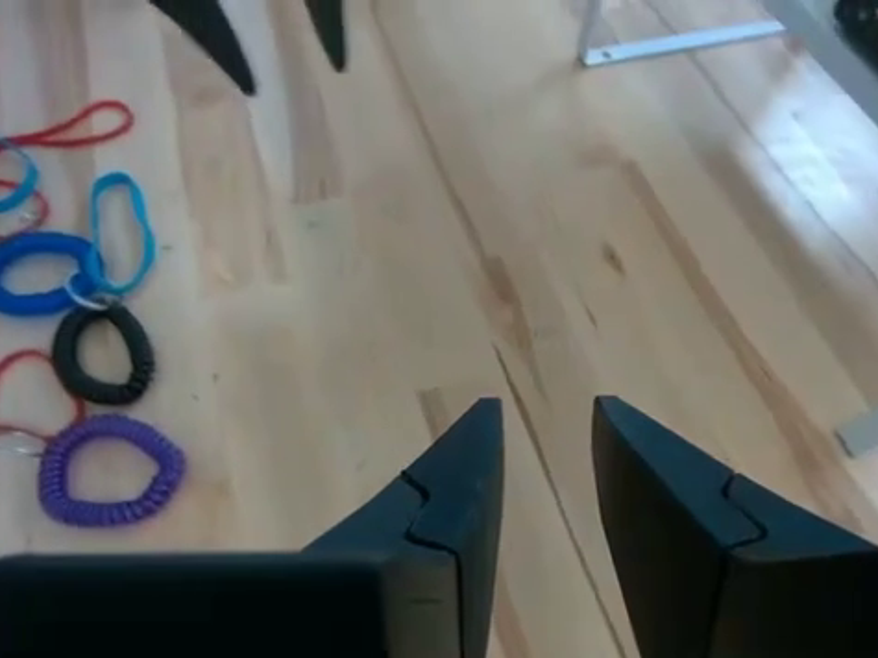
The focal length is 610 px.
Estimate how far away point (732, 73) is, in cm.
43.6
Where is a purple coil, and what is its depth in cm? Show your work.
Pixel: (82, 514)
Opposite edges: (39, 470), (183, 470)
Apparent size = 183 − 39 = 144 px
True size ≈ 5.7 cm
Distance from the camera = focal length × true size / apparent size = 610 × 5.7 / 144 = 24.1 cm
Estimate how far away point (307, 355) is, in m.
0.292
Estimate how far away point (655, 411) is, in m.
0.298
